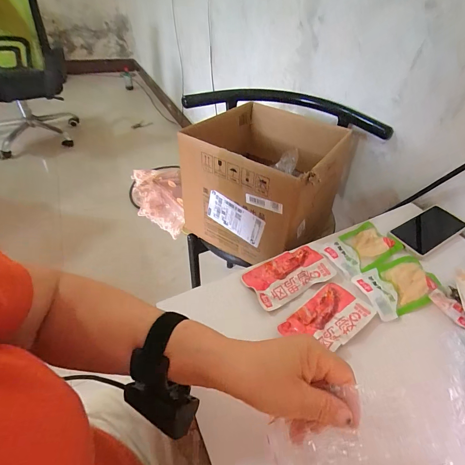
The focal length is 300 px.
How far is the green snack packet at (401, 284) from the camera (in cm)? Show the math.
Edge pixels: (371, 305), (433, 275)
Real span ~ 10.7 cm
Span in pixels = sqrt((433 - 371)**2 + (305 - 275)**2) = 69 px
Depth = focal length * real span / span in pixels = 300 * 10.7 / 69 = 46.5 cm
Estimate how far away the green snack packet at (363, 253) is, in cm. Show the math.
Edge pixels: (344, 275), (398, 241)
Real span ~ 11.2 cm
Span in pixels = sqrt((398 - 344)**2 + (275 - 241)**2) = 64 px
Depth = focal length * real span / span in pixels = 300 * 11.2 / 64 = 52.5 cm
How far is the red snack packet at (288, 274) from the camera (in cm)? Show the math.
Edge pixels: (257, 298), (326, 259)
Real span ~ 12.3 cm
Span in pixels = sqrt((326 - 257)**2 + (298 - 259)**2) = 79 px
Depth = focal length * real span / span in pixels = 300 * 12.3 / 79 = 46.7 cm
